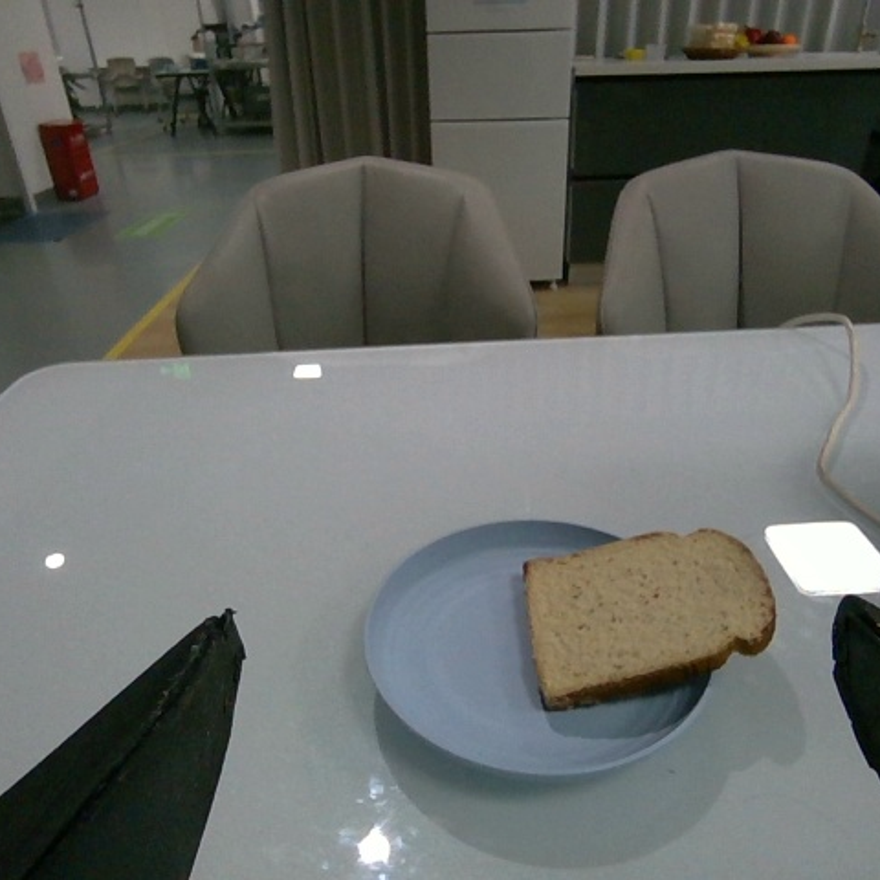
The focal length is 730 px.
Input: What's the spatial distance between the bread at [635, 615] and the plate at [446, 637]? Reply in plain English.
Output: Going straight from the bread at [635, 615] to the plate at [446, 637] covers 11.3 cm.
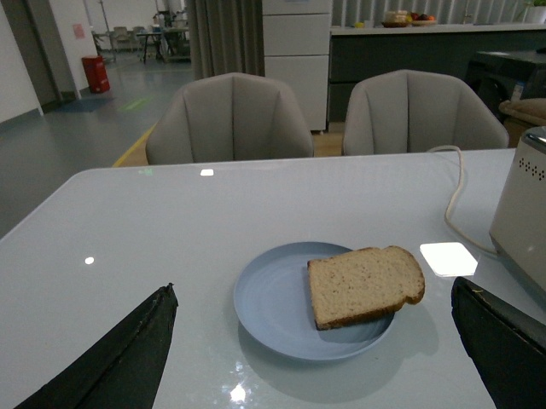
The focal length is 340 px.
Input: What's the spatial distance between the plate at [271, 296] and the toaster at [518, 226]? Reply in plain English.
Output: Going straight from the plate at [271, 296] to the toaster at [518, 226] covers 34.0 cm.
